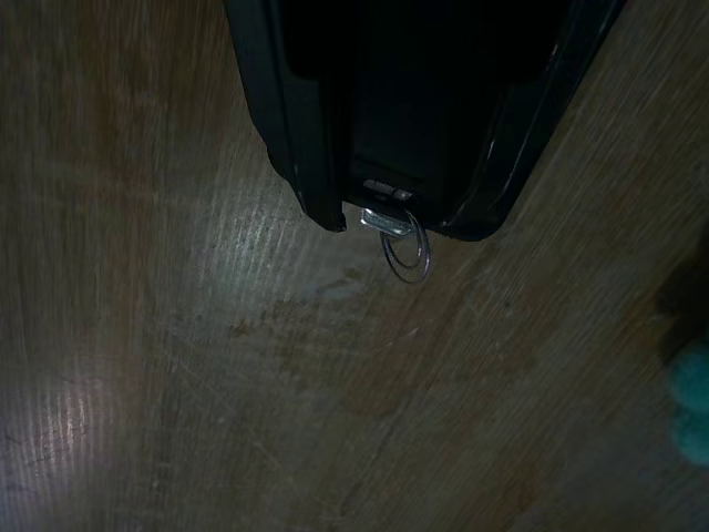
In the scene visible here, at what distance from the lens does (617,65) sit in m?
0.132

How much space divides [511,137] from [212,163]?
0.101 metres

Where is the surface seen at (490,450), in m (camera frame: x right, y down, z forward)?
(0.072, 0.094, 0.234)

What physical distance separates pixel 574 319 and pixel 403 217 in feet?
0.430

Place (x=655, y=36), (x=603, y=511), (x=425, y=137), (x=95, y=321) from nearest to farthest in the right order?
(x=425, y=137) → (x=655, y=36) → (x=95, y=321) → (x=603, y=511)

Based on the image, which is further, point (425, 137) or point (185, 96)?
point (185, 96)

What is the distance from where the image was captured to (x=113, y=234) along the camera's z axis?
15.2 centimetres

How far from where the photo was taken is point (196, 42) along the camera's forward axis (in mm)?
122

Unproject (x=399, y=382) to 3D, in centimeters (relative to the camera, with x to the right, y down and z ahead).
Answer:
(2.0, 5.0, 20.2)

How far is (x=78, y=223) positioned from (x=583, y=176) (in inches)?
6.87

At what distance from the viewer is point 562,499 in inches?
10.43

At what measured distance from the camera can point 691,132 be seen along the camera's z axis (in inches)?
5.73

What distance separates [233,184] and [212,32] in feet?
0.146

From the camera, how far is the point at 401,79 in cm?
7.5

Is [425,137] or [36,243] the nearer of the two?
[425,137]

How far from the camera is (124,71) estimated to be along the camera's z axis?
4.90 inches

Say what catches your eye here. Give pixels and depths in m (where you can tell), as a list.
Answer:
- shiny metal ring (407,249)
- glossy black plastic case (410,100): 0.077 m

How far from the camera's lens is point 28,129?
13.1cm
